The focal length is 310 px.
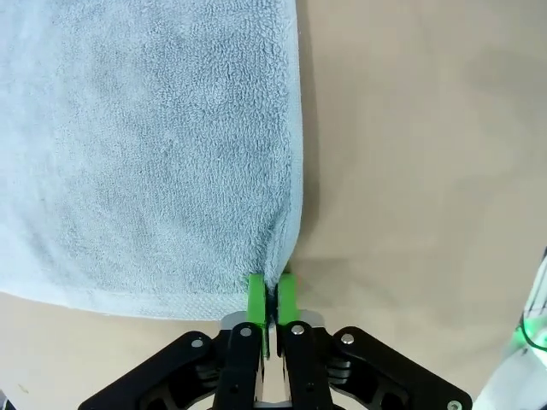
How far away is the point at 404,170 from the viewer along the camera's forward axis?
0.13 metres

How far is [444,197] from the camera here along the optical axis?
135 mm

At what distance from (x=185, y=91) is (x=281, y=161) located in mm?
54

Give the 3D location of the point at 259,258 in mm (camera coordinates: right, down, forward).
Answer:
(-6, 24, 153)

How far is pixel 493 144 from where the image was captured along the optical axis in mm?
123

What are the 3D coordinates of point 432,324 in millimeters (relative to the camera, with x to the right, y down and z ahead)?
(96, 68, 159)

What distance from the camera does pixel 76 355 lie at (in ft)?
0.66

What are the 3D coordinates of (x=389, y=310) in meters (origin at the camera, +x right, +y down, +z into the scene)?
(0.065, 0.055, 0.158)

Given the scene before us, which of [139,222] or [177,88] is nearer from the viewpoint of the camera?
[177,88]

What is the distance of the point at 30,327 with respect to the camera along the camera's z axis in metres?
0.20

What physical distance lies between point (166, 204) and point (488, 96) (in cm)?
16.8

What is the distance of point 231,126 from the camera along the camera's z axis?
0.13 meters

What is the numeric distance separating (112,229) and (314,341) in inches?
4.82

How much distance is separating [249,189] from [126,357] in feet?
0.52

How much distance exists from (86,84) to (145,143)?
48mm

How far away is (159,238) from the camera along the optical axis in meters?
0.15

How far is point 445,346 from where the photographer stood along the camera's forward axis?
164 mm

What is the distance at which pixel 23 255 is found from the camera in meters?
0.17

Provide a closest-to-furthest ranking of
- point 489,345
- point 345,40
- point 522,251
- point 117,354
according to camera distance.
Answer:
point 345,40, point 522,251, point 489,345, point 117,354

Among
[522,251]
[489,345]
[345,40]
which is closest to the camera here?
[345,40]

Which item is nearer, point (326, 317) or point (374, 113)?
point (374, 113)

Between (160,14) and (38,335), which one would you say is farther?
(38,335)

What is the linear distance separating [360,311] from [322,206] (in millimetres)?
65
